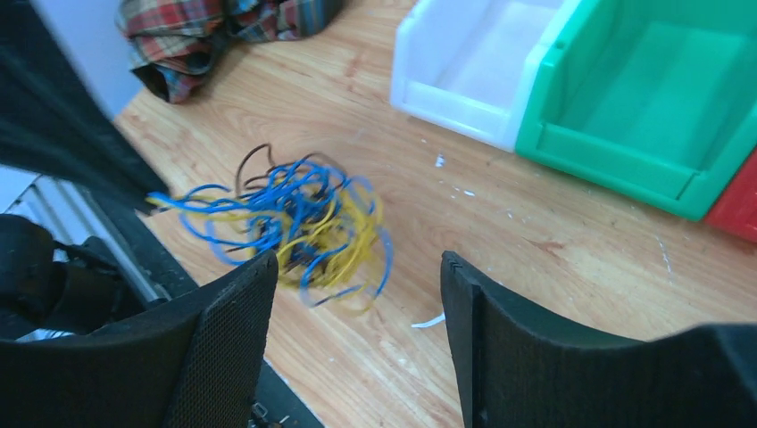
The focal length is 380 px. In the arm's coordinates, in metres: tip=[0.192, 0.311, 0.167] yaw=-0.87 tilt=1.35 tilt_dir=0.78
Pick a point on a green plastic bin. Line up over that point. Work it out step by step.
Green plastic bin: pixel (639, 120)
Going straight down, the gripper lands at: (440, 331)
Error right in the picture ~ 0.167 m
Error up in the picture ~ 0.144 m
Picture right, in the arm's axes = (cos(yaw), sin(yaw)) = (cos(-0.87), sin(-0.87)) = (0.645, -0.764)
Picture up, in the arm's axes = (-sin(yaw), cos(yaw)) = (0.764, 0.645)
Move = error right * picture right + error up * picture up = 0.167 * (0.645, -0.764) + 0.144 * (0.764, 0.645) = (0.218, -0.035) m
Goal = tip + move = (0.192, 0.311) + (0.218, -0.035) = (0.410, 0.276) m
Length of the move = sqrt(0.218**2 + (-0.035)**2) = 0.221 m
Already lined up (within 0.02 m)? 0.221 >= 0.02, so no
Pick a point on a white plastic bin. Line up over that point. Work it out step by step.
White plastic bin: pixel (471, 45)
Going straight down, the gripper lands at: (440, 331)
Error right in the picture ~ 0.055 m
Error up in the picture ~ 0.270 m
Picture right, in the arm's axes = (cos(yaw), sin(yaw)) = (cos(-0.87), sin(-0.87)) = (0.645, -0.764)
Picture up, in the arm's axes = (-sin(yaw), cos(yaw)) = (0.764, 0.645)
Move = error right * picture right + error up * picture up = 0.055 * (0.645, -0.764) + 0.270 * (0.764, 0.645) = (0.242, 0.132) m
Goal = tip + move = (0.192, 0.311) + (0.242, 0.132) = (0.434, 0.443) m
Length of the move = sqrt(0.242**2 + 0.132**2) = 0.276 m
Already lined up (within 0.02 m)? 0.276 >= 0.02, so no
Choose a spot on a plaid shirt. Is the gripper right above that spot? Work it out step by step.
Plaid shirt: pixel (179, 31)
Going straight down, the gripper lands at: (440, 331)
Error right in the picture ~ -0.262 m
Error up in the picture ~ 0.340 m
Picture right, in the arm's axes = (cos(yaw), sin(yaw)) = (cos(-0.87), sin(-0.87)) = (0.645, -0.764)
Picture up, in the arm's axes = (-sin(yaw), cos(yaw)) = (0.764, 0.645)
Move = error right * picture right + error up * picture up = -0.262 * (0.645, -0.764) + 0.340 * (0.764, 0.645) = (0.091, 0.419) m
Goal = tip + move = (0.192, 0.311) + (0.091, 0.419) = (0.283, 0.730) m
Length of the move = sqrt(0.091**2 + 0.419**2) = 0.429 m
Lined up (within 0.02 m)? 0.429 >= 0.02, so no
